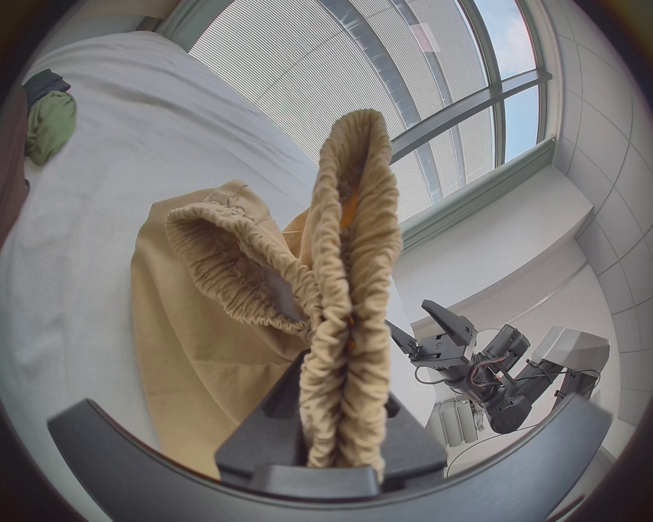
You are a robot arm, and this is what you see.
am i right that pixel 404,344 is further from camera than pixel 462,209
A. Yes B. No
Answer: B
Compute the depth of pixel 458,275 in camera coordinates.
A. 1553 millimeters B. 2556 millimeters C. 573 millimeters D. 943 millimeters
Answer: A
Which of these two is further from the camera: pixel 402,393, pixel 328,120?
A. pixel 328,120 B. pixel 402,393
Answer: A
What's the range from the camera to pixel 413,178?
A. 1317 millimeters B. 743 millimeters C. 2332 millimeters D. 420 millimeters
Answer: A
